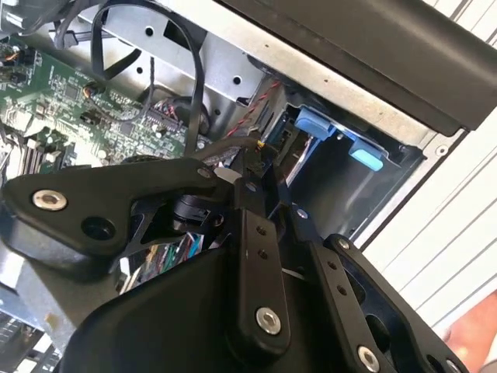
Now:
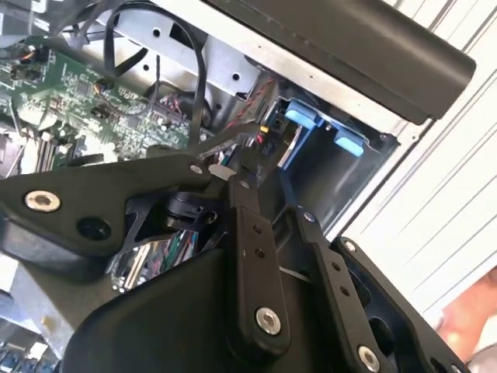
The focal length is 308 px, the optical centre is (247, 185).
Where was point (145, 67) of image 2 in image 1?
[138, 69]
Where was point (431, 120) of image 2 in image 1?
[464, 130]
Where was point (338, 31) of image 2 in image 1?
[359, 28]
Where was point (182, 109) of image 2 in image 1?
[178, 115]
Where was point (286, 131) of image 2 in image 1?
[296, 143]
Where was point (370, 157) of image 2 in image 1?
[389, 171]
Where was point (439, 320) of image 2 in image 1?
[447, 332]
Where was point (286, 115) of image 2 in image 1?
[297, 125]
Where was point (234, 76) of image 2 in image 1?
[235, 80]
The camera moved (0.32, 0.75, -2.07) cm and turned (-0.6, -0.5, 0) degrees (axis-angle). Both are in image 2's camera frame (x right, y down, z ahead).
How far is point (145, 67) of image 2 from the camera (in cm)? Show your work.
Same point in image 1: (138, 69)
Lens distortion: small
Without the rotation = (138, 69) rotated by (0.6, 0.5, 0) degrees = (141, 66)
Shift in x = 141 - 145 = -4 px, too small to triangulate
Estimated depth ≈ 30.9 cm
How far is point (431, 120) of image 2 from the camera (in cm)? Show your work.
Same point in image 1: (464, 130)
Lens distortion: small
Without the rotation = (464, 130) rotated by (0.6, 0.5, 0) degrees = (468, 126)
Shift in x = 468 - 431 = 37 px
Pixels from centre = 468 - 247 = 221 px
Depth = (focal length · move right - pixels from centre · move ahead) / shift = (308 · 0.32 - 221 · (-2.07)) / 37 = (98.56 - (-457.47)) / 37 = 556.03 / 37 = 15.0 cm
